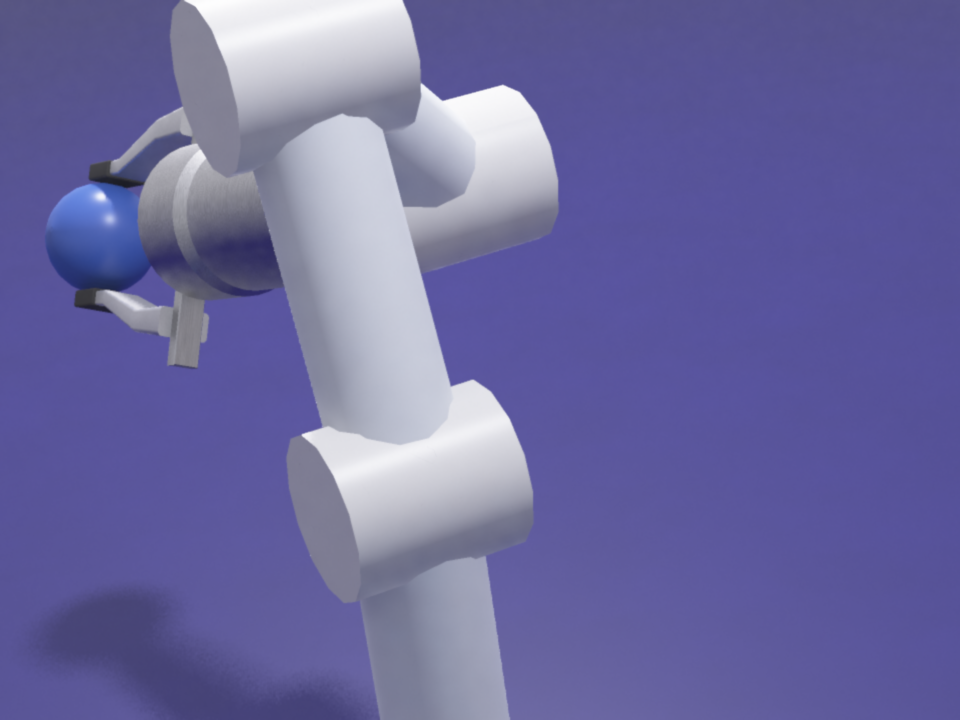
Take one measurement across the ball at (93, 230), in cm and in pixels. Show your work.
True size ≈ 4.8 cm
Opposite edges: (86, 185), (103, 288)
Apparent size = √((103 − 86)² + (288 − 185)²) = 104 px
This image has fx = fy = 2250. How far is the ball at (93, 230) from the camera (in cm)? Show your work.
Depth = focal length × true size / apparent size = 2250 × 4.8 / 104 = 103.8 cm
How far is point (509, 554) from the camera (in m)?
1.05
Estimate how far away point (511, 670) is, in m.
0.95
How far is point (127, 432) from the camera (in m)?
1.24
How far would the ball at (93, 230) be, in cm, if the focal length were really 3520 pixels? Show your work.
Depth = focal length × true size / apparent size = 3520 × 4.8 / 104 = 162.5 cm
